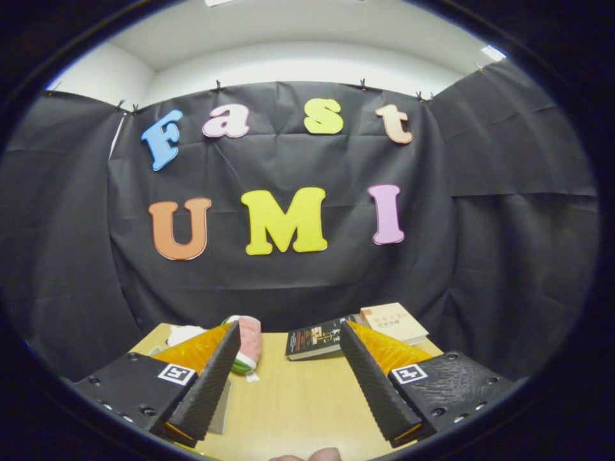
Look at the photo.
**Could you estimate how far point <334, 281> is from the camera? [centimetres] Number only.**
88.8

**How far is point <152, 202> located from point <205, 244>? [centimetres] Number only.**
38.5

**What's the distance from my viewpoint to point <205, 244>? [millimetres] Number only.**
837

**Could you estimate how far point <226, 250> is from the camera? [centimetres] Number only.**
85.2

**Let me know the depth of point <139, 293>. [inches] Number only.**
29.4

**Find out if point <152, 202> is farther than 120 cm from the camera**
no

